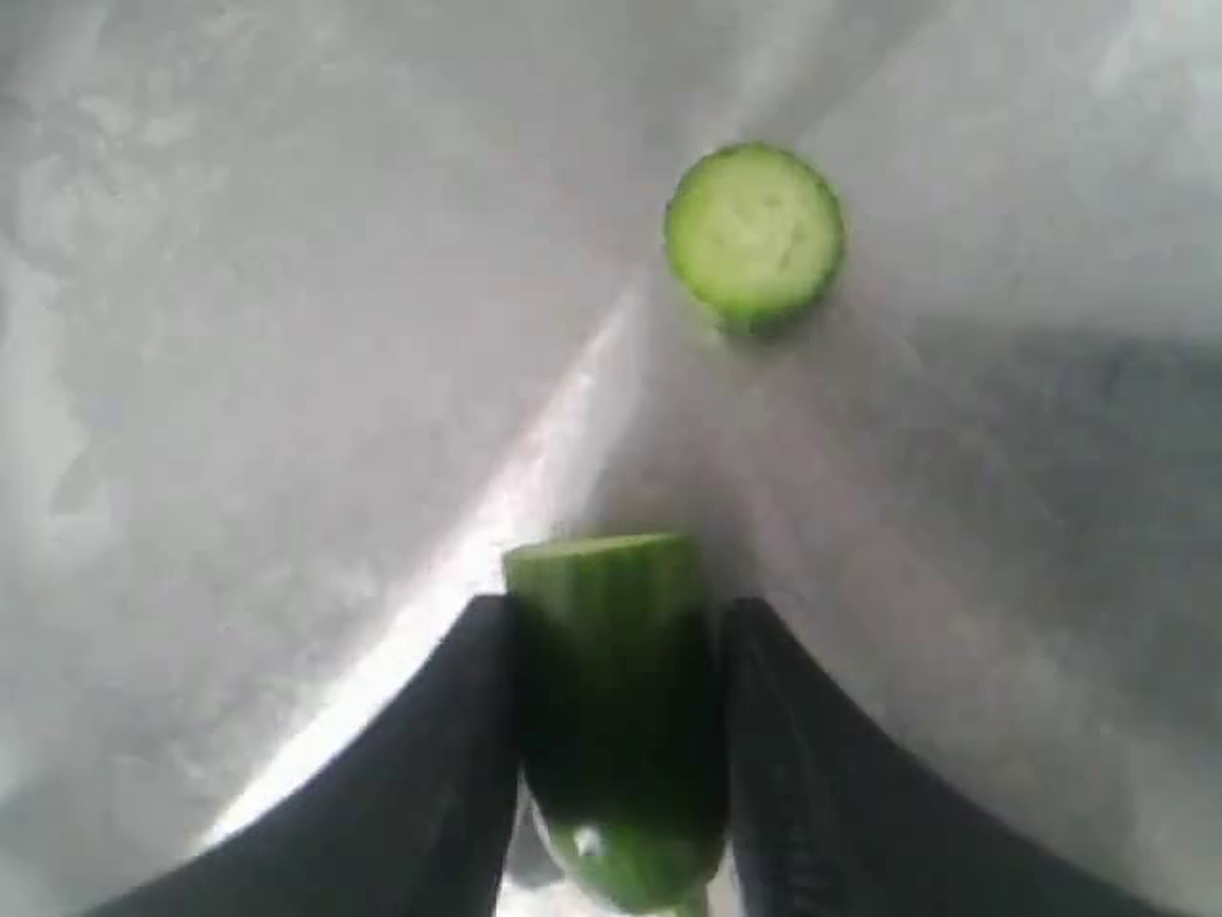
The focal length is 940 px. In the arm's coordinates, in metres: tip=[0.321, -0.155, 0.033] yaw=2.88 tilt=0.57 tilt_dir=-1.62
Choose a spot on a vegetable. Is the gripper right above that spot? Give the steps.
Vegetable: pixel (611, 652)
Where the gripper would land: (621, 667)
Error right in the image ≈ 0.000 m
Error up in the image ≈ 0.002 m
Image right, in the arm's axes = (cos(yaw), sin(yaw)) = (cos(2.88), sin(2.88)) = (-0.966, 0.259)
Image up, in the arm's axes = (-sin(yaw), cos(yaw)) = (-0.259, -0.966)
Move = error right × image right + error up × image up = 0.000 × (-0.966, 0.259) + 0.002 × (-0.259, -0.966) = (-0.001, -0.002) m
Target = tip + move = (0.321, -0.155) + (-0.001, -0.002) = (0.320, -0.157) m
Length of the move = √((-0.001)² + (-0.002)²) = 0.002 m
Lined up (within 0.02 m)? 0.002 < 0.02, so yes
